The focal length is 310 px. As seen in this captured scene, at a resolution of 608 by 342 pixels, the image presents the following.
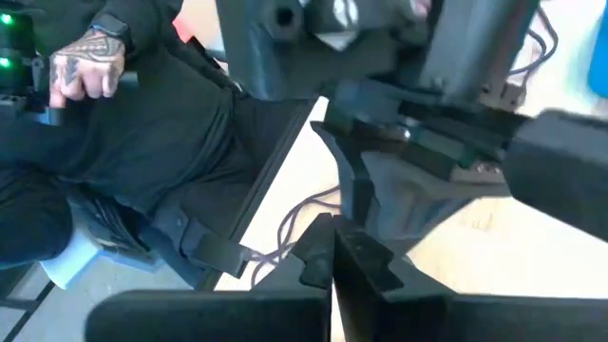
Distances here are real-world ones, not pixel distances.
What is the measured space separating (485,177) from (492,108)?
24 millimetres

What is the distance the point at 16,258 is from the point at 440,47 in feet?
2.41

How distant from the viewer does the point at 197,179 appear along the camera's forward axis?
70.3cm

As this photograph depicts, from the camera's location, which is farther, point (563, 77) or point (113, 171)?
point (113, 171)

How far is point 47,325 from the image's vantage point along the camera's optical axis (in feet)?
4.71

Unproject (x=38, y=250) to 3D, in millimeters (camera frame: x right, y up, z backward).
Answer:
(-491, -143, -562)

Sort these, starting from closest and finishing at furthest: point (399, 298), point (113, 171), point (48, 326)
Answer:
point (399, 298), point (113, 171), point (48, 326)

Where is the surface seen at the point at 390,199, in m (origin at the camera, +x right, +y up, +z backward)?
(0.037, -0.012, -0.132)

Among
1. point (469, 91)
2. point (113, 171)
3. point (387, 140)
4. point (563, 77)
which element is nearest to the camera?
point (469, 91)

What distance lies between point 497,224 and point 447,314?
0.625ft

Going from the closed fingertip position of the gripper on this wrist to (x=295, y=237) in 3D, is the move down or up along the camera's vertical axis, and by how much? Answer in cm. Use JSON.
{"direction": "down", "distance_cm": 3.4}

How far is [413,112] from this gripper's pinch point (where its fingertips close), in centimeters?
5.2

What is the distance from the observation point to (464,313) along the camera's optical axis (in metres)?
0.04

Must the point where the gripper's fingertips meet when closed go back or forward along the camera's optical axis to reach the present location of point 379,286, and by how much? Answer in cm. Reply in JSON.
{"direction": "back", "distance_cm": 4.8}

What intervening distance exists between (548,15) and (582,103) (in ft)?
0.34

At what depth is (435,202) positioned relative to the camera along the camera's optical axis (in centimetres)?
12.8

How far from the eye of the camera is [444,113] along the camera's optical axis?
110 mm

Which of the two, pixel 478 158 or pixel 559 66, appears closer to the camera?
pixel 478 158

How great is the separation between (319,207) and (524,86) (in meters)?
0.19

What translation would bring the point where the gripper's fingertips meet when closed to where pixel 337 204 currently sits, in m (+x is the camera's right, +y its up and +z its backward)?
(0.015, -0.007, -0.138)

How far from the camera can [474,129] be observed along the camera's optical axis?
10.3 cm

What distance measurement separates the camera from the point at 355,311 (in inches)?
2.92

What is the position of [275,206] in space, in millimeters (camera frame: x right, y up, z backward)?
(-27, -30, -273)

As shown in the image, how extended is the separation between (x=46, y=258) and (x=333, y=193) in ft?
2.08

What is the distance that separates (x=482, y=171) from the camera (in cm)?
10.7

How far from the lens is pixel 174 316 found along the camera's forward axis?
3.5cm

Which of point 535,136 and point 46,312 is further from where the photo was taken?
point 46,312
